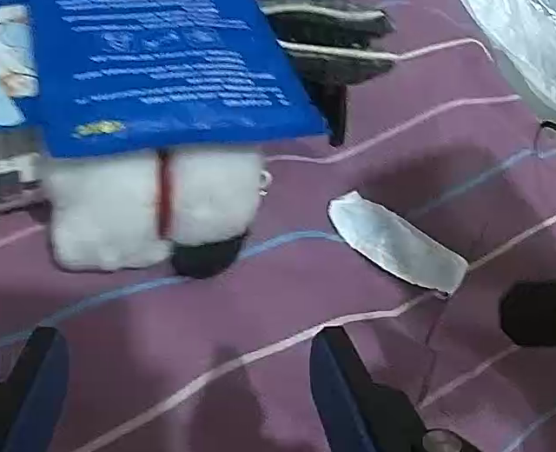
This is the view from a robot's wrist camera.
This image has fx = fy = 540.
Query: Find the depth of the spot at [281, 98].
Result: 192 mm
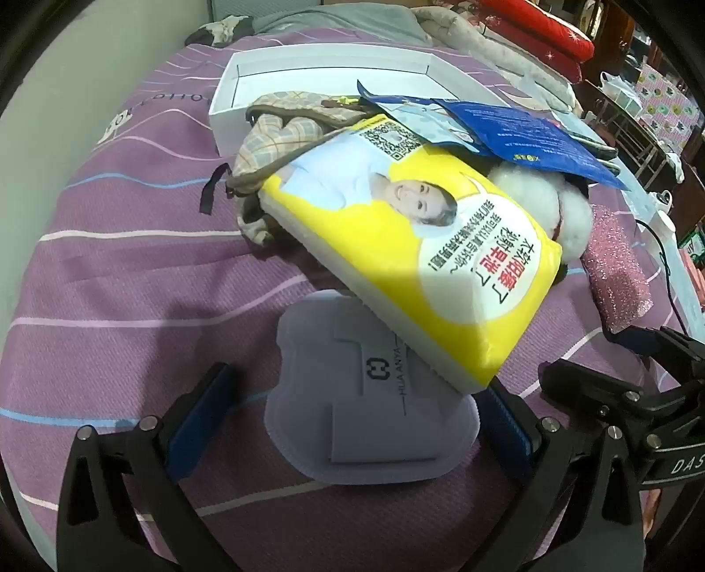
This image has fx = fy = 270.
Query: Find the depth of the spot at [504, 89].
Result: 269 mm
